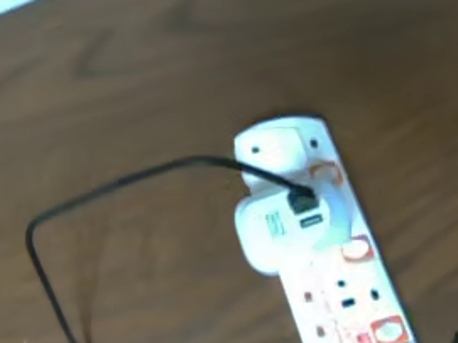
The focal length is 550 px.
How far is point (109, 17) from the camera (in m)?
0.49
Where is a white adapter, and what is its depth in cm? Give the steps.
Pixel: (305, 239)
Opposite edges: (293, 317), (388, 277)
Span in the image = √((388 - 293)² + (317 - 277)²) = 103 px
Physical span ≈ 6.5 cm
Distance from the camera = focal length × physical span / span in the image = 550 × 6.5 / 103 = 34.7 cm
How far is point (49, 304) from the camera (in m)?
0.42
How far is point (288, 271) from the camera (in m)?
0.36
